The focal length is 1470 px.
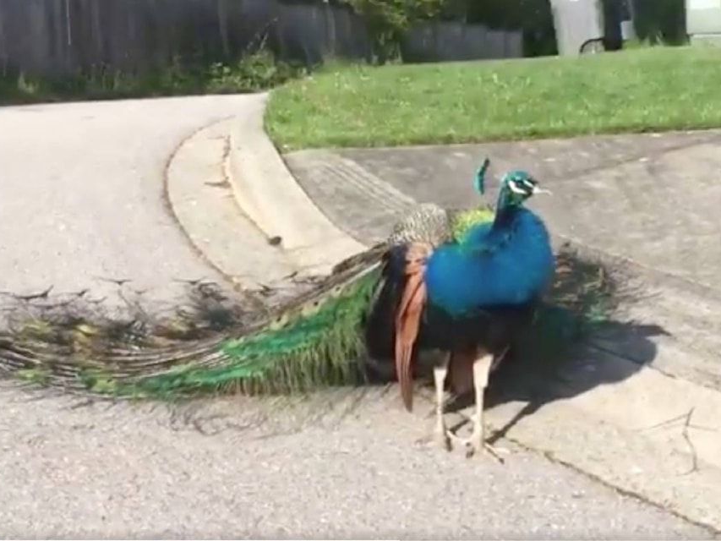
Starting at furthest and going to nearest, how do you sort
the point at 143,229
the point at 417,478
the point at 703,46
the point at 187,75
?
the point at 187,75, the point at 703,46, the point at 143,229, the point at 417,478

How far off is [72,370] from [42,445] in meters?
0.45

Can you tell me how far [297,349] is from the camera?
5.11 m

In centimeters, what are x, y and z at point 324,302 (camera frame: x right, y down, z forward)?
(-12, 11, 512)

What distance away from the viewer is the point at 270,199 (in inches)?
330

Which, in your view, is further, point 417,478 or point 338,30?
point 338,30

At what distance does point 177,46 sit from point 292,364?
61.1ft

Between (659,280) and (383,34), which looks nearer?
(659,280)

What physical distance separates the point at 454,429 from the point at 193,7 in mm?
19602

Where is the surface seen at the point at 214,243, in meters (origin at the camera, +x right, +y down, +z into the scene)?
(-0.78, -0.15, 7.88)

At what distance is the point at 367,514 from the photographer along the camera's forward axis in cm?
436

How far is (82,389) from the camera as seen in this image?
17.3 ft

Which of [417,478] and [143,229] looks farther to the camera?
[143,229]

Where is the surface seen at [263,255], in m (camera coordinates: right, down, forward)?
(-0.49, -0.08, 7.49)

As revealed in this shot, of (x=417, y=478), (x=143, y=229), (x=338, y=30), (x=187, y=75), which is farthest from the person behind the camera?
(x=338, y=30)

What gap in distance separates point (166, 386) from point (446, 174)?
392 cm

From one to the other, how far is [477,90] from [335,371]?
23.2 feet

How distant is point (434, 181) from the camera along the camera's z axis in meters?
8.62

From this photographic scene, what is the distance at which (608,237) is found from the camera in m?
7.19

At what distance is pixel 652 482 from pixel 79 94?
16.0 metres

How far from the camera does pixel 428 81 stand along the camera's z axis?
1293 cm

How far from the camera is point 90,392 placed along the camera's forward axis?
5256mm

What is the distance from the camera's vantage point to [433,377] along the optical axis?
5291 mm
